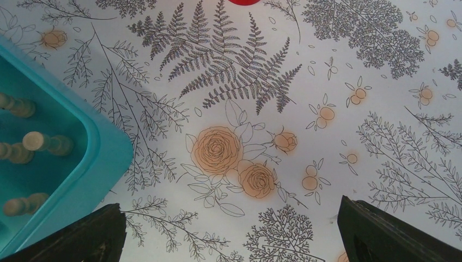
**Question:** Determine how far the end effector tips are from the teal tray at x=77, y=177. Answer in millimetres.
**Answer:** 97 mm

